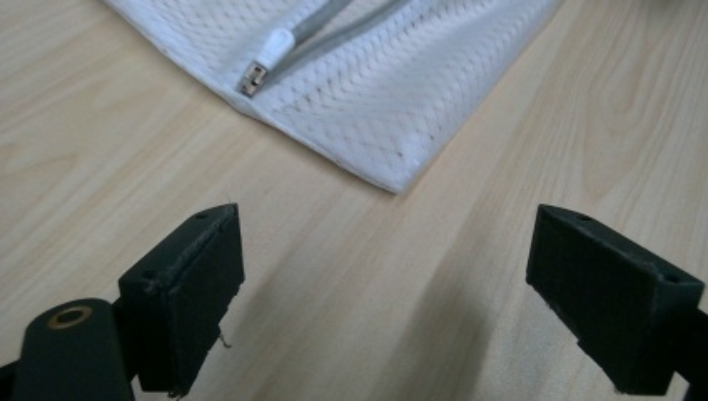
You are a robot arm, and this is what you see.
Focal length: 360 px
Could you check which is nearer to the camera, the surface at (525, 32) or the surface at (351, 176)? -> The surface at (351, 176) sits closer.
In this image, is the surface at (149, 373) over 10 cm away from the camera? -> No.
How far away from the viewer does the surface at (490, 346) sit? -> Close to 11 cm.
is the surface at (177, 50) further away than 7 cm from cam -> Yes.
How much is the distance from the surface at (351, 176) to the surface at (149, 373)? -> Around 9 cm.
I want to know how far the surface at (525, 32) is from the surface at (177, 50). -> Looks like 16 cm.
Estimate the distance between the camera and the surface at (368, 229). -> Roughly 13 cm from the viewpoint.
